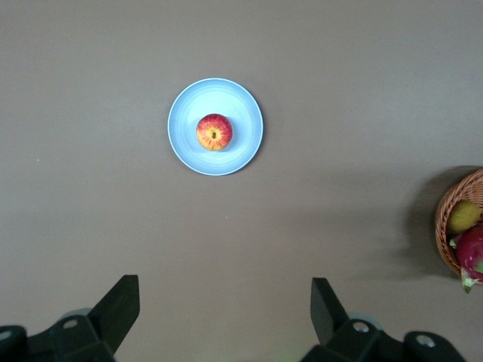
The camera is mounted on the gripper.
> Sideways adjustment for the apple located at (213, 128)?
From here, 0.048 metres left.
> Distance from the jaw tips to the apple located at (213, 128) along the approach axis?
I'd say 0.413 metres.
